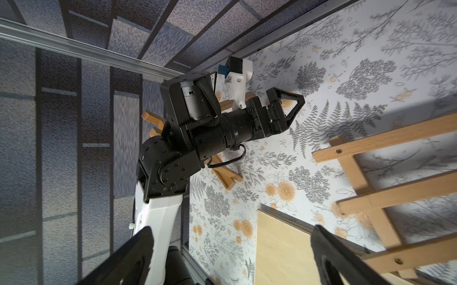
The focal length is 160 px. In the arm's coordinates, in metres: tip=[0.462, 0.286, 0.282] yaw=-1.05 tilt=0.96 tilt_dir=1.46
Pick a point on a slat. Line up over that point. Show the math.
Slat: at (419, 187)
Going straight down, the gripper lands at: (351, 181)
Gap right in the picture: about 0.076 m
Gap up in the picture: about 0.007 m (as if seen from straight overhead; perspective puts the point's pixel below the landing spot)
Picture right, in the arm's axes = (cos(yaw), sin(yaw)) = (cos(-1.05), sin(-1.05)) = (0.498, -0.867)
Picture up, in the arm's axes = (-sin(yaw), cos(yaw)) = (0.867, 0.498)
Move = gap right * picture right + gap up * picture up = 0.076 * (0.498, -0.867) + 0.007 * (0.867, 0.498) = (0.044, -0.062) m
Goal = tip + move = (0.462, 0.286) + (0.044, -0.062) = (0.506, 0.224) m
Distance to move = sqrt(0.044^2 + (-0.062)^2) = 0.076 m
Lined up to begin with (within 0.02 m)? 0.076 >= 0.02, so no
